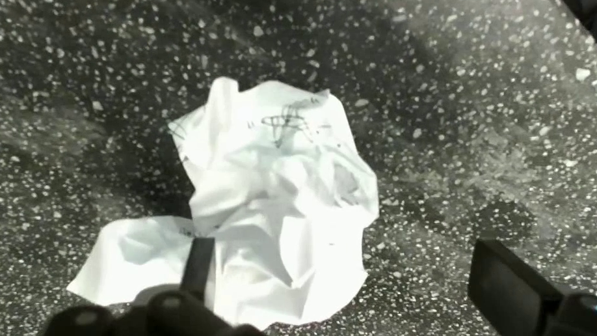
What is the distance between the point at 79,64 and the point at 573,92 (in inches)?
7.06

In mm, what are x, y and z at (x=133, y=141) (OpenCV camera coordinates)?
(-66, -11, 187)

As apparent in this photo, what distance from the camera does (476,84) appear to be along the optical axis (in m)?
0.182

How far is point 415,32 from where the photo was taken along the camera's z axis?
168 millimetres

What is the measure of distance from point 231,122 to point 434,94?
0.078 meters

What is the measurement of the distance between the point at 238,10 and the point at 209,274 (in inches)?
3.43

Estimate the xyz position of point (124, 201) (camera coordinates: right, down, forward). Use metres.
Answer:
(-0.077, 0.015, 0.205)

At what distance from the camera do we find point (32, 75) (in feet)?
0.548

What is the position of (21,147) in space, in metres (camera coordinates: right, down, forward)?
(-0.113, -0.008, 0.185)

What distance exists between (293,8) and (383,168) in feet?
0.254

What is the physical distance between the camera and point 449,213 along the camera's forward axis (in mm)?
221

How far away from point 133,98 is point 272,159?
2.44 inches

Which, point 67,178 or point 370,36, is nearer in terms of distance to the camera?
point 370,36

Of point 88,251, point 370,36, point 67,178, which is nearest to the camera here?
point 370,36

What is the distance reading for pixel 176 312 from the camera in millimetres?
107

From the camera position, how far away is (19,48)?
161mm

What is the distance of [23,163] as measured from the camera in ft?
0.625

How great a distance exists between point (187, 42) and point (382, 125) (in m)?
0.080

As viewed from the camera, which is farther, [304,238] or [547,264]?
[547,264]

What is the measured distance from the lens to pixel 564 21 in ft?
0.555

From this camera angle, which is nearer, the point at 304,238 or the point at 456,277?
the point at 304,238

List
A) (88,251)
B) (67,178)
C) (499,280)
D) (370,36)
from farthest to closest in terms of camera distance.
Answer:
(88,251), (67,178), (370,36), (499,280)

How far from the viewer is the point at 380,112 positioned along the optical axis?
0.611 feet
